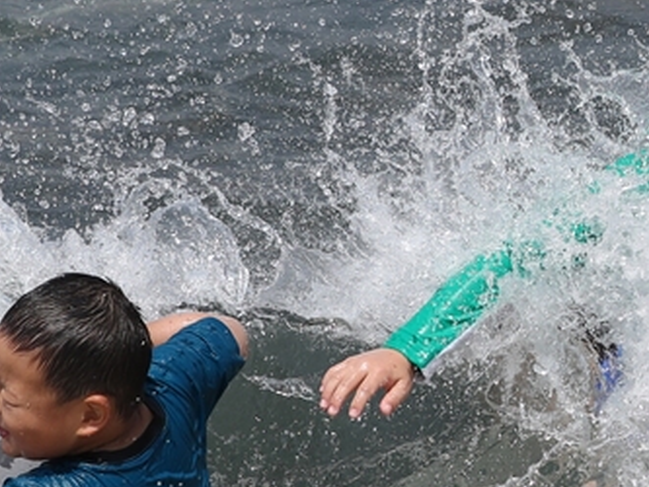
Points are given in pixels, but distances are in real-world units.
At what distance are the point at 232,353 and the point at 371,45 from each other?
20.6 ft

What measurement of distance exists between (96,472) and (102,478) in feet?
0.05

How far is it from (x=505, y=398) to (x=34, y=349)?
101 inches

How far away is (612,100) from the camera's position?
11.0 meters

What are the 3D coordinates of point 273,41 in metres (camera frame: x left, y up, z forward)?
(0.21, 0.85, 12.97)

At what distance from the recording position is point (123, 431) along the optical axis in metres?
5.83

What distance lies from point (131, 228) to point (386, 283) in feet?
2.95

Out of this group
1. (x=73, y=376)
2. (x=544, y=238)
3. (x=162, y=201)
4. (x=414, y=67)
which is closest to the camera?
(x=73, y=376)

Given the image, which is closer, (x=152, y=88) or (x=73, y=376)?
(x=73, y=376)

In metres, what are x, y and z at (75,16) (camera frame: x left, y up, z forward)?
(1.10, 1.00, 13.61)

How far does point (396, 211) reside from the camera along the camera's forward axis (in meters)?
9.60

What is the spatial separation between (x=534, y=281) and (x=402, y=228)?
2417mm

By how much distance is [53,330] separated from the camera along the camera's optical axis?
5512 mm

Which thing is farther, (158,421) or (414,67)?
(414,67)

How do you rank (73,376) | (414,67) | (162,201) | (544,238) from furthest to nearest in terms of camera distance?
(414,67)
(162,201)
(544,238)
(73,376)

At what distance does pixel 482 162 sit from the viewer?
966cm

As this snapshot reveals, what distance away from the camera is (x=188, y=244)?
9117mm

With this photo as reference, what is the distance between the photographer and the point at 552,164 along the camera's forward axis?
8.70m

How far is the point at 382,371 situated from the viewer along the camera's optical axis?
627 cm

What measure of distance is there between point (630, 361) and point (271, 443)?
108 centimetres

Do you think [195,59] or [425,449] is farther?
[195,59]

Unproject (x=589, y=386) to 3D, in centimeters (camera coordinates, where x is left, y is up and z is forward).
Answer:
(-64, -35, 743)

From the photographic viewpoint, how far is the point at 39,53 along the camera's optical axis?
12891 mm
